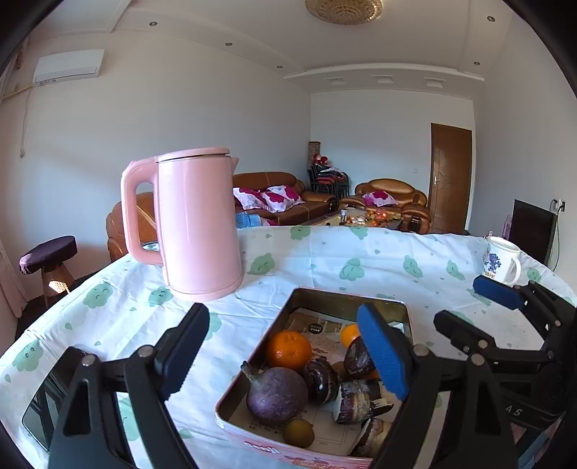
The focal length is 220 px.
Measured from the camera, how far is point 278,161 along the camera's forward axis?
373.7cm

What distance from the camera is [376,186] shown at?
360.7 cm

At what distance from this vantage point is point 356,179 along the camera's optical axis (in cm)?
418.6

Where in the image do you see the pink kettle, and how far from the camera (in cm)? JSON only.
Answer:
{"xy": [198, 224], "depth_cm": 30.5}

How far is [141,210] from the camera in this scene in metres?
1.103

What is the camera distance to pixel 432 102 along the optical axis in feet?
9.216

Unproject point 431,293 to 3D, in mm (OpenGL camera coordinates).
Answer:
(267, -84, -323)

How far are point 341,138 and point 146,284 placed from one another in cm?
465.6

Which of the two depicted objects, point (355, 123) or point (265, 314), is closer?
point (265, 314)

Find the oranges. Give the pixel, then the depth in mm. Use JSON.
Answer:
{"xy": [289, 350], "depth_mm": 191}

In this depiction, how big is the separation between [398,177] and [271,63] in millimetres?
3130

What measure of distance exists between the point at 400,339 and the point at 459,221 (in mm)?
4647

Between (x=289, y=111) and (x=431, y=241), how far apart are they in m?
4.167

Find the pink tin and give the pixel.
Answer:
(252,438)

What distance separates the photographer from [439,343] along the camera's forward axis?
0.214 metres

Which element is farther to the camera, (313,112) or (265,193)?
(313,112)

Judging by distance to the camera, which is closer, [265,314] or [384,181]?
[265,314]

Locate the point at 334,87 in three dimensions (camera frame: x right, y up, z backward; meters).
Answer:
(1.085, 3.326, -3.623)

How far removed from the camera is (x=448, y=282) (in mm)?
357

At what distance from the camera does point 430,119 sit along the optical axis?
2.972 metres
